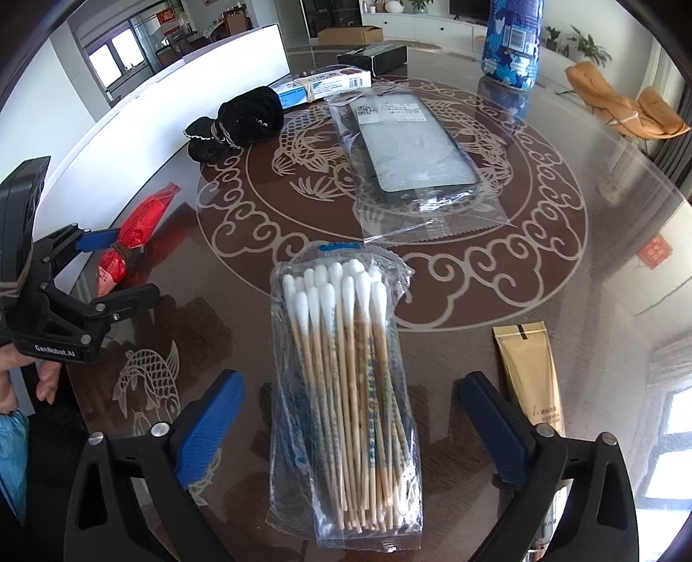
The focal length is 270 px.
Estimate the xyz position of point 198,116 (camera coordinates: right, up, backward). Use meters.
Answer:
(-0.198, 0.237, -0.246)

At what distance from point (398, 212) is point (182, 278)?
15.5 centimetres

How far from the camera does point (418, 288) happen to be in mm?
138

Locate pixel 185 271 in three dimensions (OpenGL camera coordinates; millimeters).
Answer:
(-118, 18, -164)

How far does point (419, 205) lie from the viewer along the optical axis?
0.506 ft

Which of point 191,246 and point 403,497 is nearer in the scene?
point 403,497

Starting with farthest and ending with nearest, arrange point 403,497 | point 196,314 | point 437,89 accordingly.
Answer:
point 437,89, point 196,314, point 403,497

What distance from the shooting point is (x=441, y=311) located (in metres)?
0.132

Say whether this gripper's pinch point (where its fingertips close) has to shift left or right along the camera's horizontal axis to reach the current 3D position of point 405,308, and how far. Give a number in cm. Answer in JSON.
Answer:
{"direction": "right", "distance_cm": 2.8}

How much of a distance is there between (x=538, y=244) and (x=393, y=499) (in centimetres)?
16.8

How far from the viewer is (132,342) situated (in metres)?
0.147

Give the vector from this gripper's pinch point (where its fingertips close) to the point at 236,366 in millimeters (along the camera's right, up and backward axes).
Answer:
(-63, -1, -3)

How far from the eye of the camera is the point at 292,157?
199 millimetres

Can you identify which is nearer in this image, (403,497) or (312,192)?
(403,497)

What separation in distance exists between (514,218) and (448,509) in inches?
7.00

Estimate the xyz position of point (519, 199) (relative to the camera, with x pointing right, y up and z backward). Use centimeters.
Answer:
(12.3, 7.1, -15.7)

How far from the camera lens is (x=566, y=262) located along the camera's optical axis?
133mm

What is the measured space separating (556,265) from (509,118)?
19.8 centimetres

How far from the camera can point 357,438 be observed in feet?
0.311

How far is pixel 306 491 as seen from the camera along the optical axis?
97 millimetres

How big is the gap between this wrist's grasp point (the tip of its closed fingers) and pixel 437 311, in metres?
0.053

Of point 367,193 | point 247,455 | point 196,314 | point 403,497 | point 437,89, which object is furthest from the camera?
point 437,89

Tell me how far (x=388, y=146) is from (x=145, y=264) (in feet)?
0.714

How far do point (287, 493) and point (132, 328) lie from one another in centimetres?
16.1

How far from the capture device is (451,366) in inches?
4.73

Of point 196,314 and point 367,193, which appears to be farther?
point 367,193

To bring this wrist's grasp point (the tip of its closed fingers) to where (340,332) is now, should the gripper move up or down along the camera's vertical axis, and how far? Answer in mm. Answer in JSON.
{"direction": "up", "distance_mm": 22}
